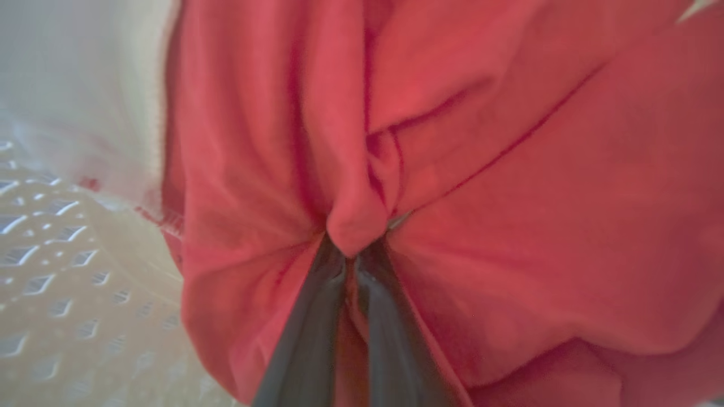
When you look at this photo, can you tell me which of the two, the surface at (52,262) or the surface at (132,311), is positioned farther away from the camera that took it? The surface at (132,311)
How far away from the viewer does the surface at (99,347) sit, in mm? 108 millimeters
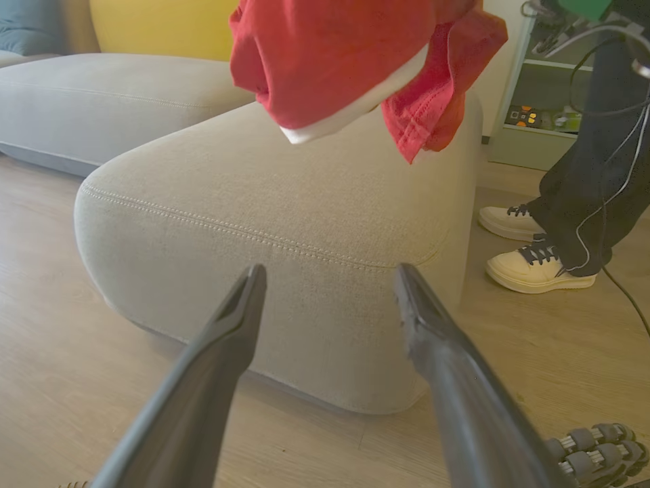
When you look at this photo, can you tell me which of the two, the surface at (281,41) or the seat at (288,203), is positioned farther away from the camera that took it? The seat at (288,203)
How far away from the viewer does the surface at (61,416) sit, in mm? 552 millimeters
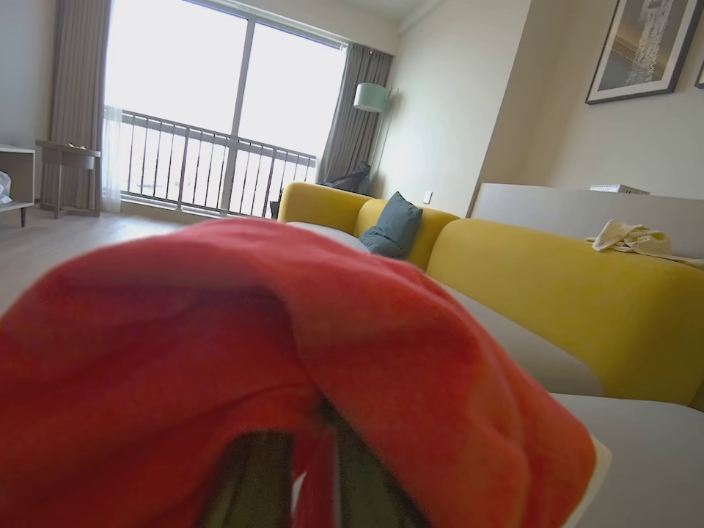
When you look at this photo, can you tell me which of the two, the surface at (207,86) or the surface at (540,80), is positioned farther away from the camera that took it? The surface at (207,86)
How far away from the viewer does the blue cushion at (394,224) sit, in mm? 2019 millimeters
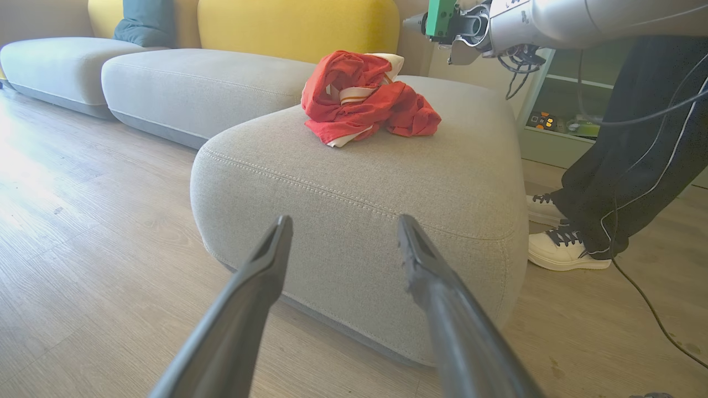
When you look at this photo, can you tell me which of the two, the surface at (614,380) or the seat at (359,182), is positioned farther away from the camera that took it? The surface at (614,380)
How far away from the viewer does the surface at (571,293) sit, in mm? 697 millimeters
